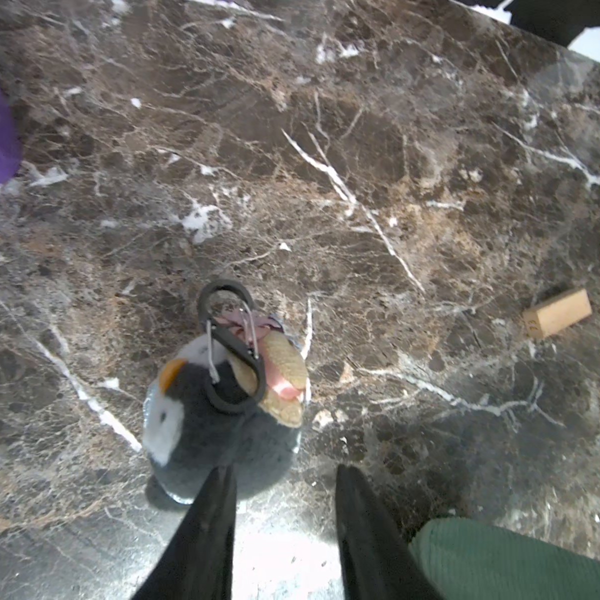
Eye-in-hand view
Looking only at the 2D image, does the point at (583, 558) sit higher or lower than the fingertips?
Lower

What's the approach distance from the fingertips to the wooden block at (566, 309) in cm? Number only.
21.7

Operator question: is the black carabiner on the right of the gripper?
No

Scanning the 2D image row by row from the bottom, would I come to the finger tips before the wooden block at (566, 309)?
Yes

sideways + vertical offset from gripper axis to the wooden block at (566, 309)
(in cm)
right: 26.9, then down: 7.2

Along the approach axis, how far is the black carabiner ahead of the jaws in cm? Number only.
14.0

